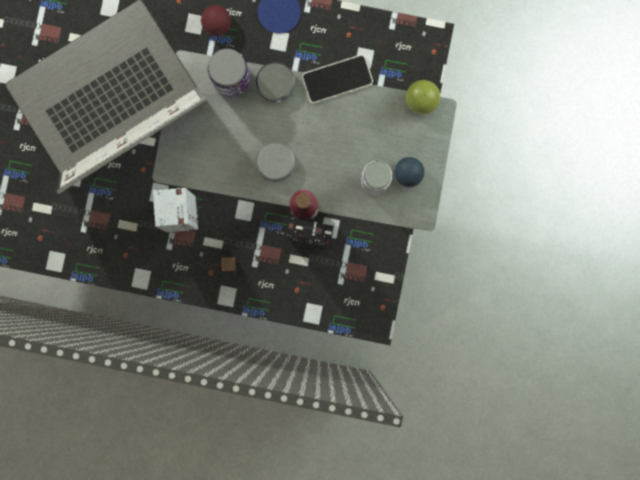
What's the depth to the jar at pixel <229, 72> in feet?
~8.8 ft
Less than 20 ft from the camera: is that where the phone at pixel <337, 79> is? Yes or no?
yes
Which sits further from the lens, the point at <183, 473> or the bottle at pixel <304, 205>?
the point at <183, 473>
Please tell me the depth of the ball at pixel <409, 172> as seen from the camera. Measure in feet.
~8.9 ft
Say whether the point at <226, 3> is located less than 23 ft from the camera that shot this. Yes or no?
yes
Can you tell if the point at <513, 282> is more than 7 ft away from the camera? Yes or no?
yes
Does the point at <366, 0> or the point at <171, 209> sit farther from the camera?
the point at <366, 0>
